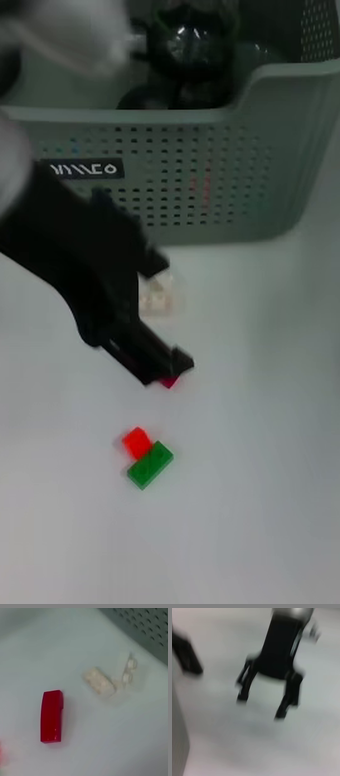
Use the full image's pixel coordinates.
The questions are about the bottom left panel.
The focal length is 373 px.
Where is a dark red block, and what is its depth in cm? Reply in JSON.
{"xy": [52, 716], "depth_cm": 31.5}
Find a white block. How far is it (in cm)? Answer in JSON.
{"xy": [99, 681], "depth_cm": 33.3}
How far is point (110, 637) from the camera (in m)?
0.370
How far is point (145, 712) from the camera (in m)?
0.307
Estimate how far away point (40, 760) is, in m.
0.308
